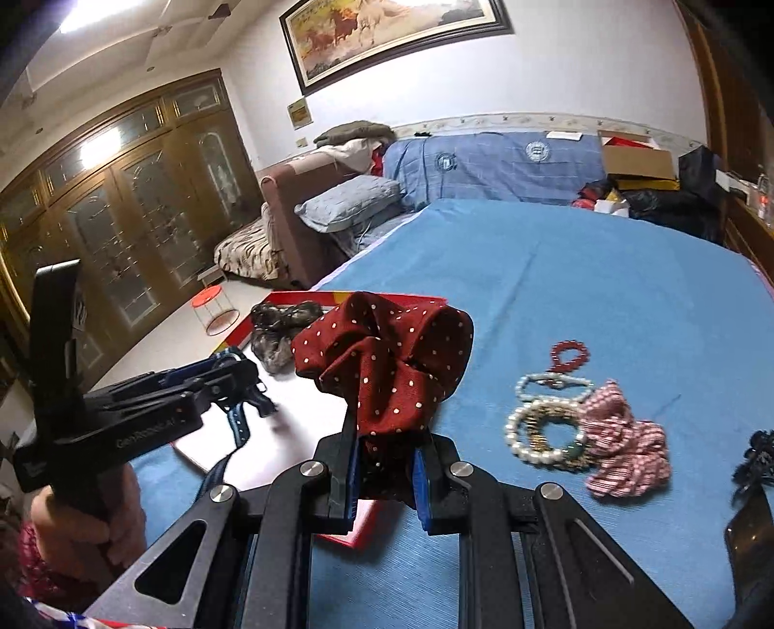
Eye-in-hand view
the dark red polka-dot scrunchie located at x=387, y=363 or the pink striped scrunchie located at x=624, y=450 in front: The dark red polka-dot scrunchie.
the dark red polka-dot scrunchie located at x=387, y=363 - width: 5.0 cm.
